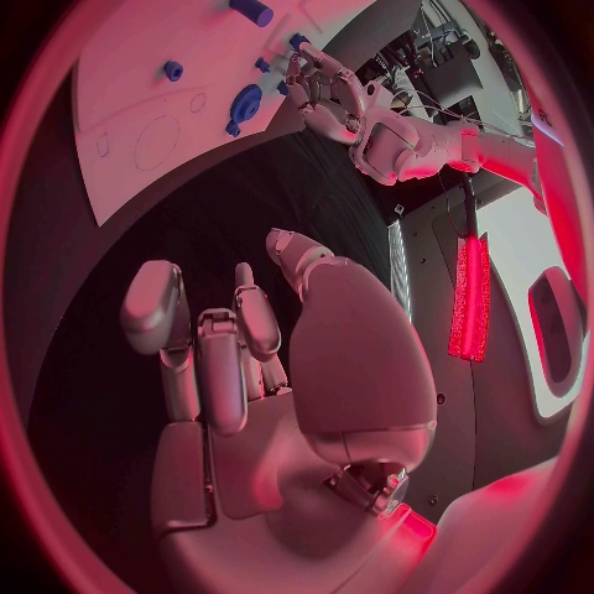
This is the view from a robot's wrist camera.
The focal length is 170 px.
- what depth is the spot at pixel (224,128) at
- roughly 0.7ft
- How far off is the spot at pixel (411,207) from the spot at pixel (224,128)?
- roughly 11.6ft
- How far away from the viewer does the spot at pixel (411,207) sit?
- roughly 8.4ft
- Depth of the spot at pixel (402,196) from the viewer?
- roughly 8.2ft
